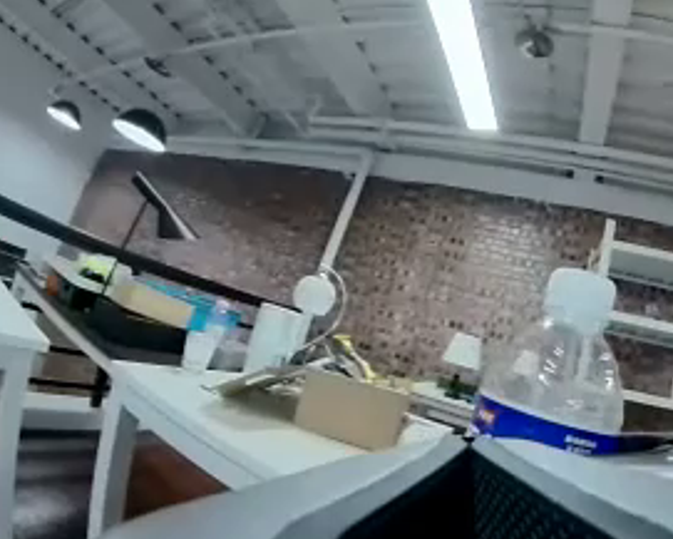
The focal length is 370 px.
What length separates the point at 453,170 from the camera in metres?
3.07

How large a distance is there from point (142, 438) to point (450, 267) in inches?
93.40

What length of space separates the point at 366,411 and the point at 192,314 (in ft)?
2.44

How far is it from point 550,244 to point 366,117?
1.84 m

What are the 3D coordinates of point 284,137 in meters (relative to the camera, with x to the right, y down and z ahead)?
(-0.626, -1.463, 4.217)

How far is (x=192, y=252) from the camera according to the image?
4.35 meters

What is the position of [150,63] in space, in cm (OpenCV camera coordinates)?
(-166.7, -168.2, 298.4)

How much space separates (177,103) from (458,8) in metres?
4.64

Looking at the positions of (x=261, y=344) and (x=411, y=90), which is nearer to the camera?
(x=261, y=344)

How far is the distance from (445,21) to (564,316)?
175.2 centimetres

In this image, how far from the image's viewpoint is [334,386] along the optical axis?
31.23 inches

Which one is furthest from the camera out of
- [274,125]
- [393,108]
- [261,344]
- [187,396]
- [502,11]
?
[274,125]

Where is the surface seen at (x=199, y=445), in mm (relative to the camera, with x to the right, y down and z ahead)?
(-249, 302, 646)

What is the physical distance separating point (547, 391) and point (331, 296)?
1139mm

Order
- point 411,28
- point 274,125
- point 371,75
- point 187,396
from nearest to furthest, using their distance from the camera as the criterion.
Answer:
1. point 187,396
2. point 411,28
3. point 371,75
4. point 274,125

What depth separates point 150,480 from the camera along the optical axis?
5.507ft

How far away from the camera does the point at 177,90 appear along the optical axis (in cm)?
461.4

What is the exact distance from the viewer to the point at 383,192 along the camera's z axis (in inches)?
132.03

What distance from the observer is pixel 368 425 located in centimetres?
75.9

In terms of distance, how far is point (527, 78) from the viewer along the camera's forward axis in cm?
217.8

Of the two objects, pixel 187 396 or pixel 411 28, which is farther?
pixel 411 28

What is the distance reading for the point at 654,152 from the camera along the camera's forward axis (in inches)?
84.73
